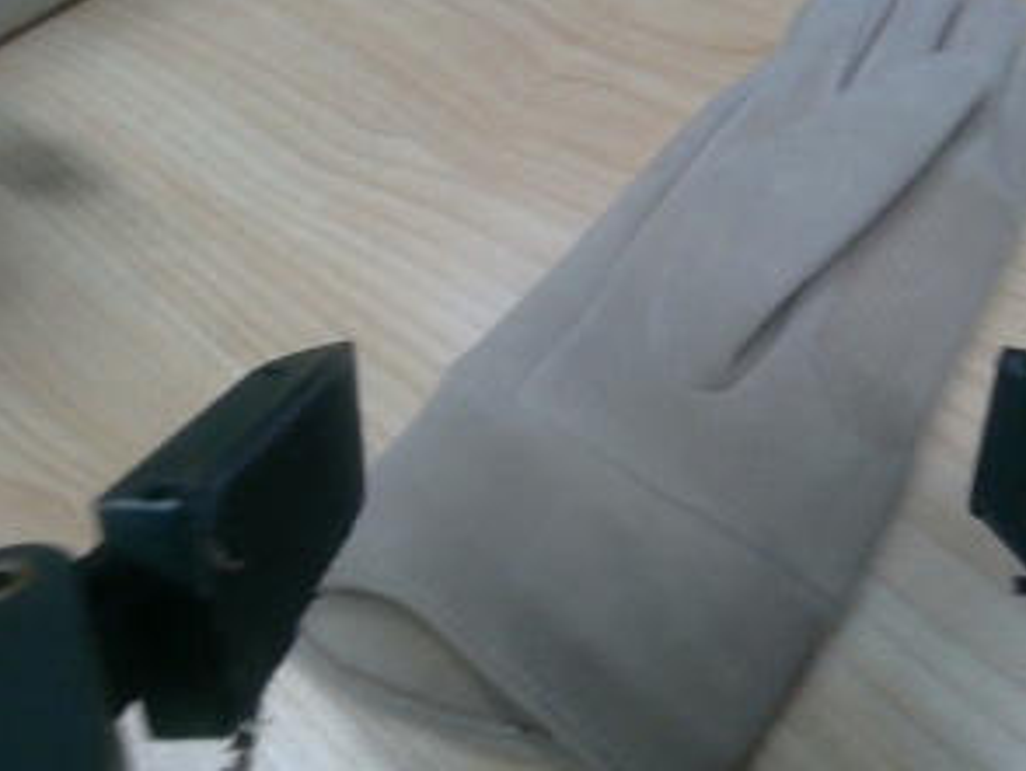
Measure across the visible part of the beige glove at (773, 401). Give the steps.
Actual span ≈ 8.6 cm
Edge pixels: (561, 263), (897, 481)
Span in pixels = √((897 − 561)² + (481 − 263)²) = 401 px
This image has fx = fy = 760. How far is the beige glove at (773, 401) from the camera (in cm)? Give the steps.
Depth = focal length × actual span ÷ span in pixels = 760 × 8.6 ÷ 401 = 16.3 cm
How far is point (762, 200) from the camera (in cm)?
17.5
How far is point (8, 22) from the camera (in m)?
0.264
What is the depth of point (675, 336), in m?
0.165
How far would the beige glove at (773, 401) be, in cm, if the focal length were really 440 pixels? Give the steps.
Depth = focal length × actual span ÷ span in pixels = 440 × 8.6 ÷ 401 = 9.4 cm
